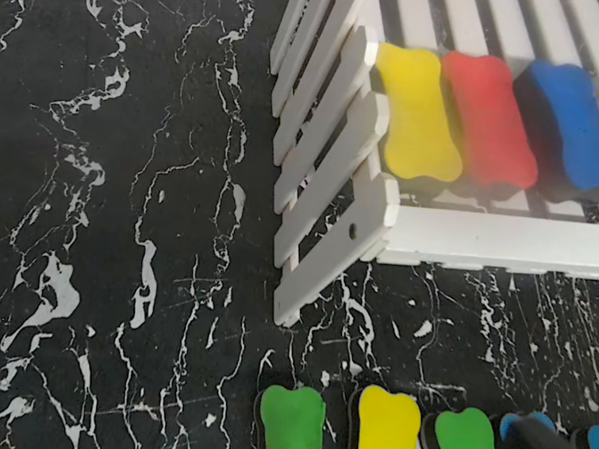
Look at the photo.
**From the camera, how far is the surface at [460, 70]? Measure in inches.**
About 10.5 inches

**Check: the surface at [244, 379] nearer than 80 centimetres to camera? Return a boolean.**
True

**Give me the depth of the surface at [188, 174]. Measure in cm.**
About 37.3 centimetres

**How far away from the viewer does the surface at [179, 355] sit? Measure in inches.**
About 13.0 inches

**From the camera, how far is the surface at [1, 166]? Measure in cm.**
About 33.7 centimetres

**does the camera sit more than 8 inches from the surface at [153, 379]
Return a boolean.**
True

